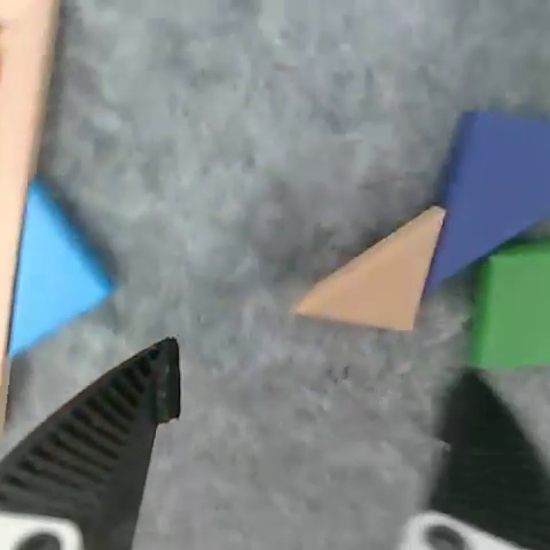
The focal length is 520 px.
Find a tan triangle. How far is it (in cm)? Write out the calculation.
Pixel: (377, 282)
Opposite edges: (363, 251), (413, 325)
Apparent size = √((413 - 363)² + (325 - 251)²) = 89 px
Real size ≈ 2.6 cm
Depth = focal length × real size / apparent size = 520 × 2.6 / 89 = 15.2 cm
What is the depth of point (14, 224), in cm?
13.5
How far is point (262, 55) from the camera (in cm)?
13.1
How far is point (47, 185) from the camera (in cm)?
13.9
